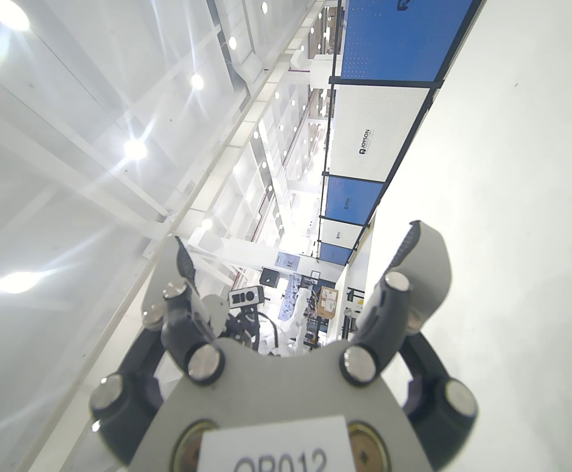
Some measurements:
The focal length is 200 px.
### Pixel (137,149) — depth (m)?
around 2.87 meters

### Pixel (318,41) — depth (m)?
around 5.27 meters

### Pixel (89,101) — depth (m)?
around 2.33 meters

